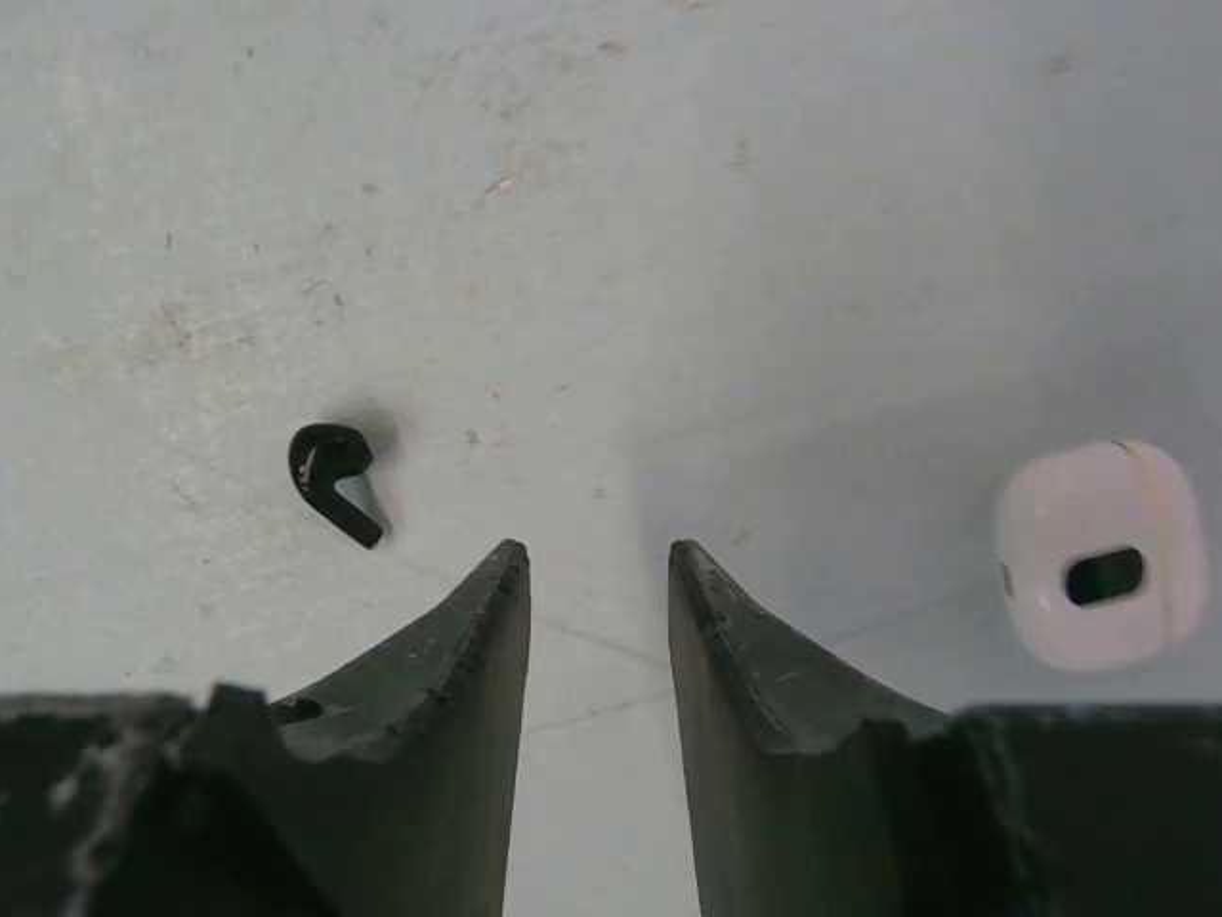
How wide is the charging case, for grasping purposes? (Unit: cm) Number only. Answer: 4.5
